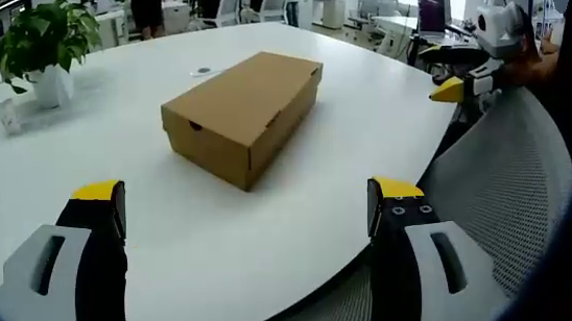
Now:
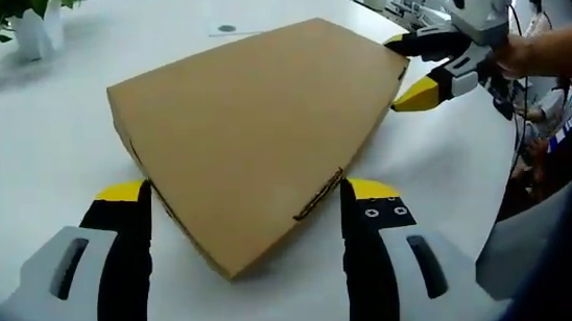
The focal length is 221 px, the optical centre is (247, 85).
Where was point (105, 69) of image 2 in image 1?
[124, 107]
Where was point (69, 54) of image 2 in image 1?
[86, 100]
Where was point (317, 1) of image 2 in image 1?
[271, 36]
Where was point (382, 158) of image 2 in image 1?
[319, 128]
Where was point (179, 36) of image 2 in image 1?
[171, 80]
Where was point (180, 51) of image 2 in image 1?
[175, 89]
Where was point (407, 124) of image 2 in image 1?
[339, 108]
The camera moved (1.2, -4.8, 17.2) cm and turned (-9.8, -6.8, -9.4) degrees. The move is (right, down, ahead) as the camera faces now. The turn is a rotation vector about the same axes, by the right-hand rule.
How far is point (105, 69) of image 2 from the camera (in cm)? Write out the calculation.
Match in image 1: (124, 107)
Lens distortion: too large to triangulate
Depth ≈ 33.1 cm
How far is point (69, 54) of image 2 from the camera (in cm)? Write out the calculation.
Match in image 1: (86, 100)
Lens distortion: too large to triangulate
Depth ≈ 36.8 cm
